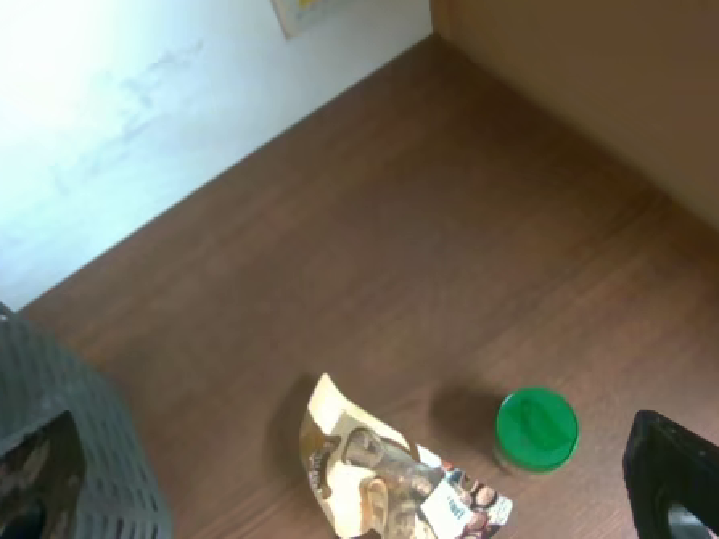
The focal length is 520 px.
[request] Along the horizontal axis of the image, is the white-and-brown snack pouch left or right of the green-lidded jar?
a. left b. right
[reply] a.
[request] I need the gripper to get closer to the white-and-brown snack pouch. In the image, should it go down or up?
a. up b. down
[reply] b.
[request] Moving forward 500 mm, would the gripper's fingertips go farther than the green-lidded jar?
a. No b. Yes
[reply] b.
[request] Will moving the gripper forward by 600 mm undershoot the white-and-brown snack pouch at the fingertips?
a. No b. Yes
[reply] a.
